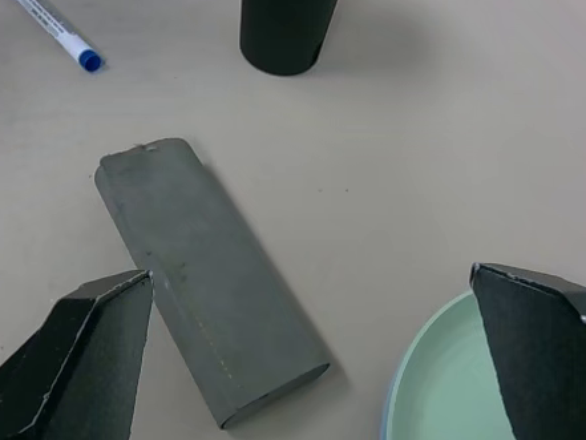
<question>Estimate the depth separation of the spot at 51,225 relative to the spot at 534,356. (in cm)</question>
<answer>18.0 cm.</answer>
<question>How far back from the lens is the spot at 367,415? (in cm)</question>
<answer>24.6 cm.</answer>
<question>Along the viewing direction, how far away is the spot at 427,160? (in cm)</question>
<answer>35.0 cm.</answer>
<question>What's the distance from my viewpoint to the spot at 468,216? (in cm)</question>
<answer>33.1 cm.</answer>
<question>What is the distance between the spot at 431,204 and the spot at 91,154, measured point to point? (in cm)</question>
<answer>20.6 cm.</answer>
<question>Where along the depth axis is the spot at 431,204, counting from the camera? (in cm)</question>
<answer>33.0 cm.</answer>
